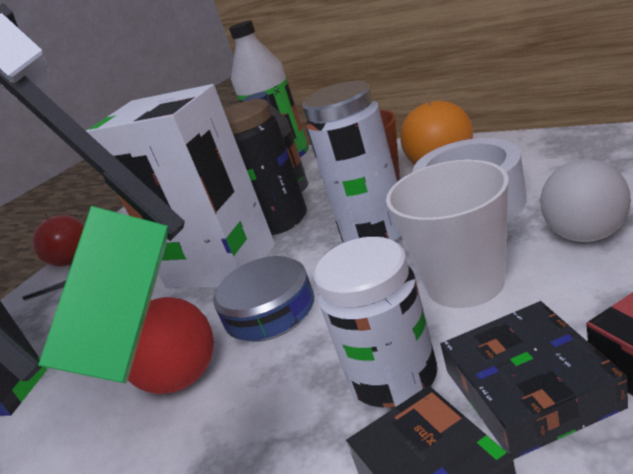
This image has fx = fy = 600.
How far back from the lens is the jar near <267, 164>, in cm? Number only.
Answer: 61.6
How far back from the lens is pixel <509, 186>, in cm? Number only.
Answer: 53.8
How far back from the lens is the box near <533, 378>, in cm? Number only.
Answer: 35.0
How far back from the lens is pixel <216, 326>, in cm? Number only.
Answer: 54.1
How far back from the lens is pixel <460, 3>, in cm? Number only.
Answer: 85.0
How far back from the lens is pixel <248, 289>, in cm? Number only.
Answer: 51.1
